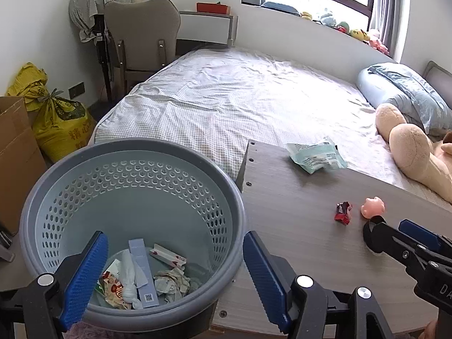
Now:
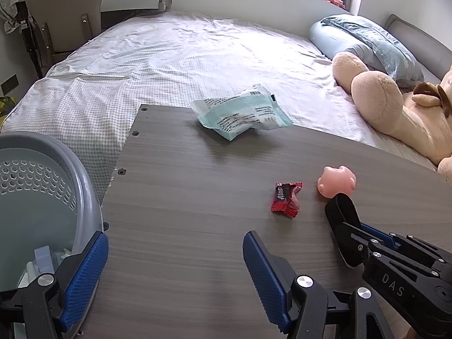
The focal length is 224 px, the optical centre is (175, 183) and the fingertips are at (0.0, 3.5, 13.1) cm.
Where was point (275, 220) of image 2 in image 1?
[336, 225]
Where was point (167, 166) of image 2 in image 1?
[272, 184]
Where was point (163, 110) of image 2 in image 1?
[264, 146]
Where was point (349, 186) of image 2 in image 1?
[380, 210]
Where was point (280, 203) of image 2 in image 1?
[340, 214]
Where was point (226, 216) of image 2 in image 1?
[310, 218]
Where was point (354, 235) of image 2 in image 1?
[396, 239]
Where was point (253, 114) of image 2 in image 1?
[325, 158]
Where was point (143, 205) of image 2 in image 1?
[264, 206]
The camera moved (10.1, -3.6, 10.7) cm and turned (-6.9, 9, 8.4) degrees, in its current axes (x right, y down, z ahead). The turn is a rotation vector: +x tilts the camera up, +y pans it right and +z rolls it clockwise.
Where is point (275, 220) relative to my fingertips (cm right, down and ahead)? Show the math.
Match in image 1: (336, 225)
Lens distortion: too large to triangulate
Depth ~ 18.1 cm
Right of the camera ~ 8.8 cm
Down from the camera ~ 3.3 cm
Offset = (right, down, depth) - fingertips = (8.8, 3.3, 18.1) - (0.0, 3.5, 13.1) = (8.8, -0.2, 5.0) cm
Between the fingers? no
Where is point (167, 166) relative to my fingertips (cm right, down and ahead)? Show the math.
Match in image 1: (272, 184)
Lens distortion: too large to triangulate
Depth ~ 21.5 cm
Right of the camera = (x - centre x) * depth / focal length = (167 - 175) * 21.5 / 224 = -0.8 cm
Down from the camera = (y - centre y) * depth / focal length = (166 - 183) * 21.5 / 224 = -1.6 cm
Offset = (right, down, depth) - fingertips = (-0.8, -1.6, 21.5) - (0.0, 3.5, 13.1) = (-0.8, -5.1, 8.4) cm
Between the fingers? no
